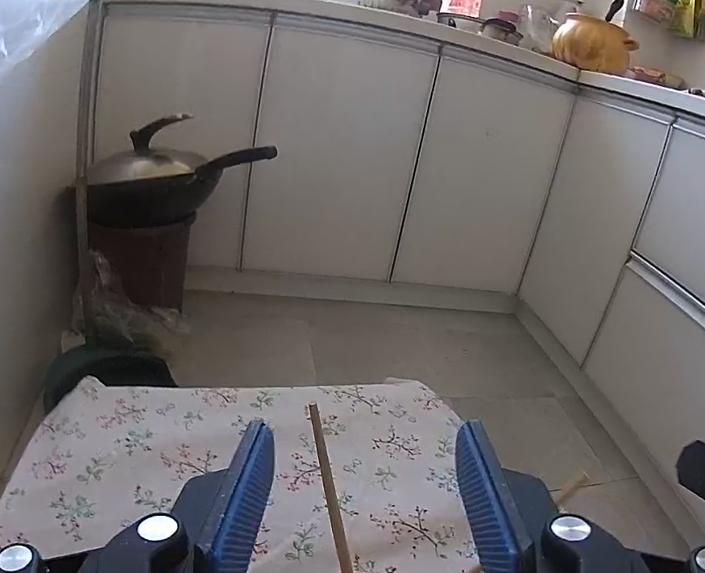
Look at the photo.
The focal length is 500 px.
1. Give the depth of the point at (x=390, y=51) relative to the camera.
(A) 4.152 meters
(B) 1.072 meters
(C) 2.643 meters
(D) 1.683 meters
B
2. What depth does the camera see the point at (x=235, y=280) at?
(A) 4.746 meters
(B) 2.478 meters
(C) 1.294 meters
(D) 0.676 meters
C
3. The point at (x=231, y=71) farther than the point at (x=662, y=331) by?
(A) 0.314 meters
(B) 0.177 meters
B
